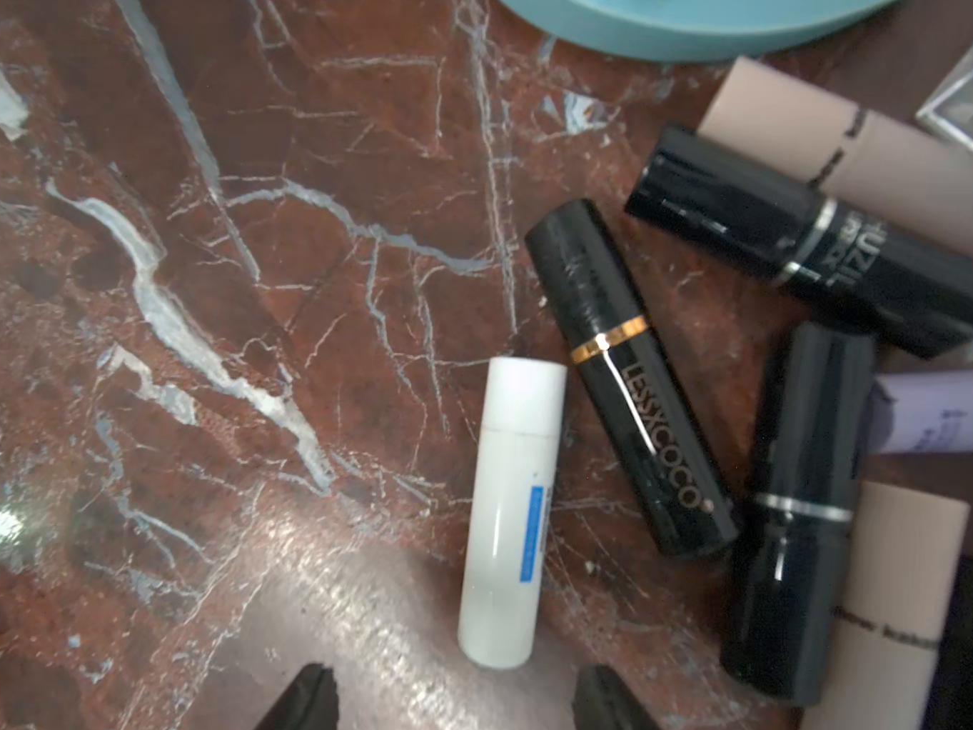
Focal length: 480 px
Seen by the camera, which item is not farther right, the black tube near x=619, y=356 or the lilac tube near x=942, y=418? the black tube
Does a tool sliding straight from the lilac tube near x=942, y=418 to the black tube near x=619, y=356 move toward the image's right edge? no
